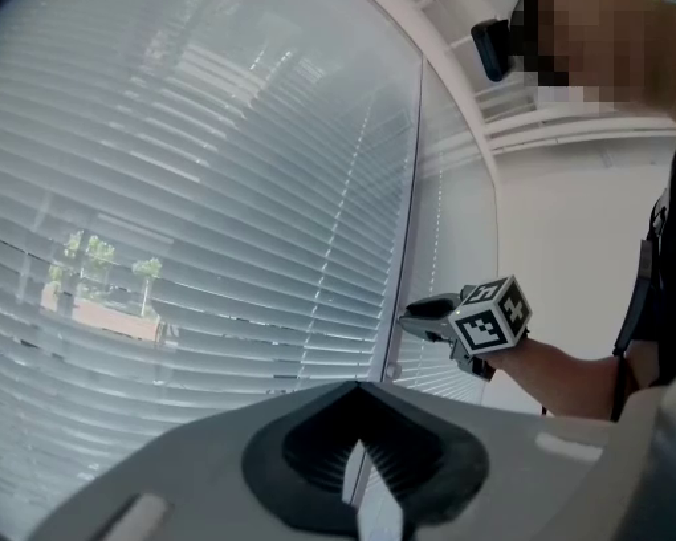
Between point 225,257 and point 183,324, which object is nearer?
point 183,324

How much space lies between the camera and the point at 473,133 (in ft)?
3.302

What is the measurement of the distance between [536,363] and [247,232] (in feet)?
1.398

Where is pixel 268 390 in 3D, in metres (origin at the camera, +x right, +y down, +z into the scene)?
(-0.097, 0.160, 0.240)

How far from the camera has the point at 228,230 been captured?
0.743ft

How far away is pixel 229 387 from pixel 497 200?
1931 mm

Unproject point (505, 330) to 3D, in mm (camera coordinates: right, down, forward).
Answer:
(191, 68, 178)

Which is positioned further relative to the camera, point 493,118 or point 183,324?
point 493,118

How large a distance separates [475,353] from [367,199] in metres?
0.320

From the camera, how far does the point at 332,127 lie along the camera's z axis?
0.330m

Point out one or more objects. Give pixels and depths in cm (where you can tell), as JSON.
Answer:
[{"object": "blinds", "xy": [196, 234], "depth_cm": 20.3}, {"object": "white wall", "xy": [566, 234]}]

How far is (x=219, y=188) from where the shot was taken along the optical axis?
21.9cm

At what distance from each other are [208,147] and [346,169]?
0.227 metres

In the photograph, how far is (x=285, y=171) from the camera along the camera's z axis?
0.903 feet

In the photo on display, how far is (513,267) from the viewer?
107.1 cm

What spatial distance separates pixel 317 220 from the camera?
0.306 m

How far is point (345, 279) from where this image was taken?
1.092 ft

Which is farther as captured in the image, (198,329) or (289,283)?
(289,283)
